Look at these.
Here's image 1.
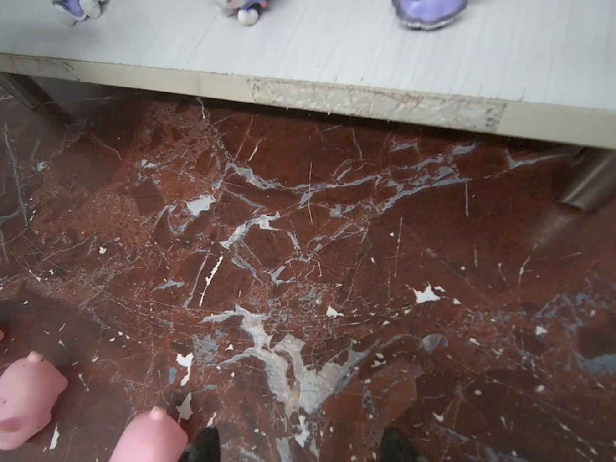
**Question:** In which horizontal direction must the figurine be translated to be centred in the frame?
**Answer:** left

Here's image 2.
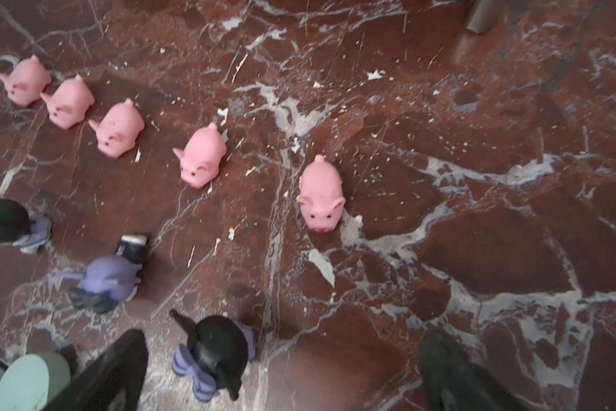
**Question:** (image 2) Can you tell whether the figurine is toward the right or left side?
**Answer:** left

